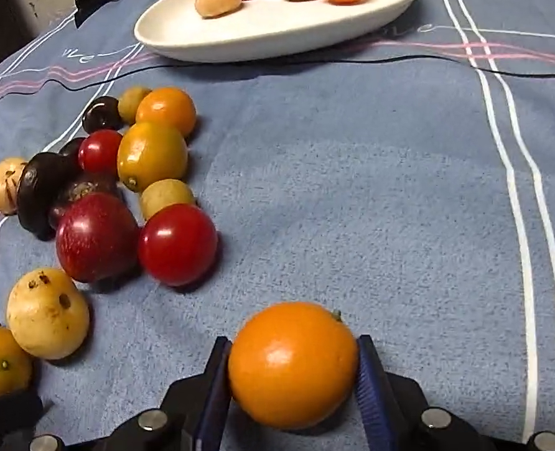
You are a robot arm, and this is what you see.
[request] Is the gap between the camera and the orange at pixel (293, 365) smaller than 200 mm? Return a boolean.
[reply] true
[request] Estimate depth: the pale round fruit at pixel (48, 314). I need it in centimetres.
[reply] I'd estimate 13.0 cm.
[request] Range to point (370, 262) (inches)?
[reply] It's 5.6 in away.
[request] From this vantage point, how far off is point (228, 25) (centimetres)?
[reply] 31.3 cm or so.
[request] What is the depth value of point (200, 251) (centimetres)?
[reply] The camera is 14.3 cm from point (200, 251).
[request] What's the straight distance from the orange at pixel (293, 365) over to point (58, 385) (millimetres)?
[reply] approx 110 mm
